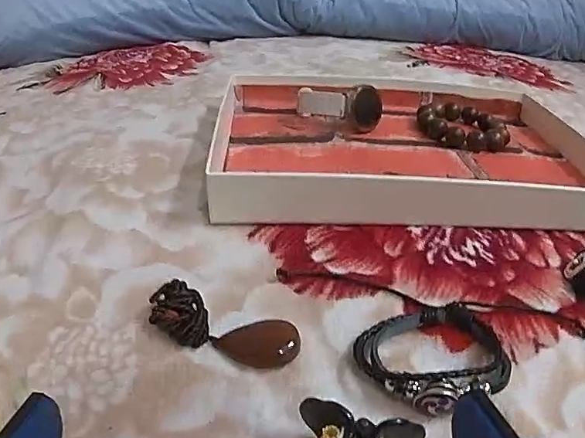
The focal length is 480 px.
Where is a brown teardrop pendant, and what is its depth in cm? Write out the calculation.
Location: (257, 347)
Endpoints: (212, 344), (301, 344)
Size in pixels = 301 - 212 = 89 px
Real size: about 4.1 cm
Distance from the camera = focal length * real size / size in pixels = 480 * 4.1 / 89 = 22.1 cm
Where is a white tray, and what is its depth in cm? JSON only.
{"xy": [425, 212], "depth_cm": 28.3}
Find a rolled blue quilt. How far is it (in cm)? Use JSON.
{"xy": [293, 1], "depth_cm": 75.2}
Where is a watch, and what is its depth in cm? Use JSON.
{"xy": [354, 105], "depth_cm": 39.2}
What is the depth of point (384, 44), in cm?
76.0
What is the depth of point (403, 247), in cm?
28.1
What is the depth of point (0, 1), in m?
0.765
